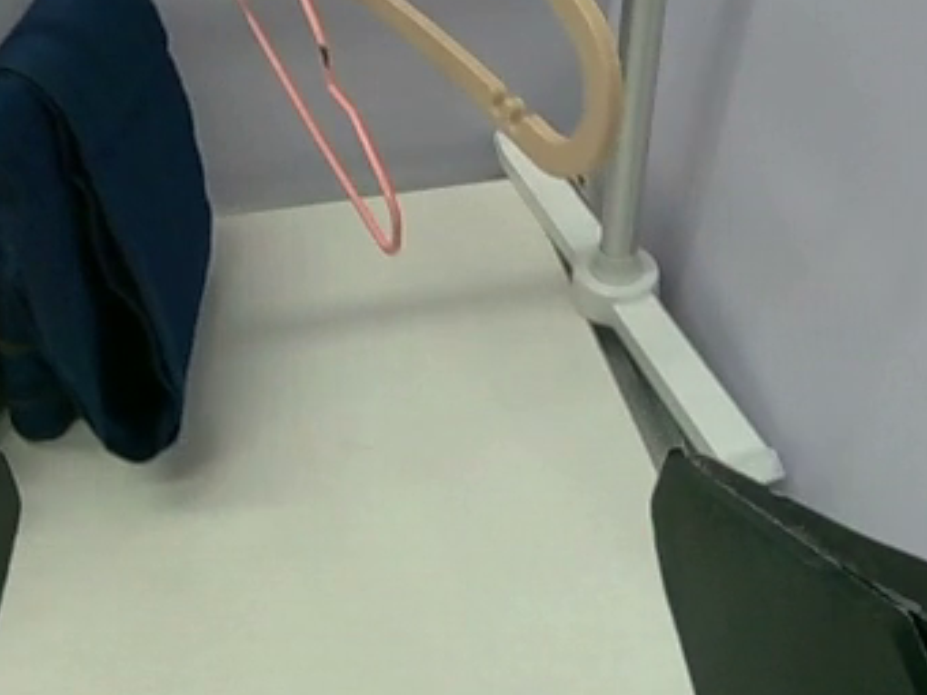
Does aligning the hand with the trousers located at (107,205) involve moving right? Nope.
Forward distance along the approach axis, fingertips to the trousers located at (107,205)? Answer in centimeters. 31
